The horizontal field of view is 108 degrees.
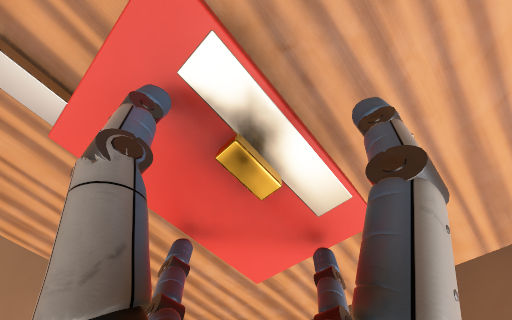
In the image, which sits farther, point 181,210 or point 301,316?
point 301,316

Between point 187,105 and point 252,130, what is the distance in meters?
0.048

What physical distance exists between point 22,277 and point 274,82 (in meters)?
1.529

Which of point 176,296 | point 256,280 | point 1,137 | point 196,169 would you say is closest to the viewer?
point 176,296

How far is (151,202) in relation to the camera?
0.550 feet

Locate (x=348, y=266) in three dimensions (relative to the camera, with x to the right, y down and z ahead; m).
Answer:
(0.180, 0.207, 0.366)

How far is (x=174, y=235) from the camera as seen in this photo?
34.6 cm

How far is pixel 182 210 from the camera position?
0.559 ft

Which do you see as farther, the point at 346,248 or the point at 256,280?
the point at 346,248

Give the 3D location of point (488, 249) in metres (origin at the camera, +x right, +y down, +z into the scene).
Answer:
(0.410, 0.158, 0.331)

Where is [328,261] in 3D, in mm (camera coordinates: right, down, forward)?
(57, 79, 147)

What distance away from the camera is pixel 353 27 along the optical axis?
7.76 inches

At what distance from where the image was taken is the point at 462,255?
1.116 ft

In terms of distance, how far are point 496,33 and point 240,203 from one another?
1.030ft

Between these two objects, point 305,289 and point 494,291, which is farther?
point 494,291

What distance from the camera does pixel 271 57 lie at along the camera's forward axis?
8.36 inches

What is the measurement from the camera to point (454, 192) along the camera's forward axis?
282 millimetres

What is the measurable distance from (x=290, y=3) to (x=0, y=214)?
1.901 feet

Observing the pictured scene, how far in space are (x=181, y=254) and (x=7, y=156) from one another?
0.355 meters

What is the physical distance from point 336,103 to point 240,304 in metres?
0.479

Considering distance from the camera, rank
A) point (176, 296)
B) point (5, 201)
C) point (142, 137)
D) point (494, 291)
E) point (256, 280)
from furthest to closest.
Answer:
point (494, 291)
point (5, 201)
point (256, 280)
point (176, 296)
point (142, 137)

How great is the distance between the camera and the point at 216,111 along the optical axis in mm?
129

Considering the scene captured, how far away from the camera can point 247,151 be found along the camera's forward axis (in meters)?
0.127
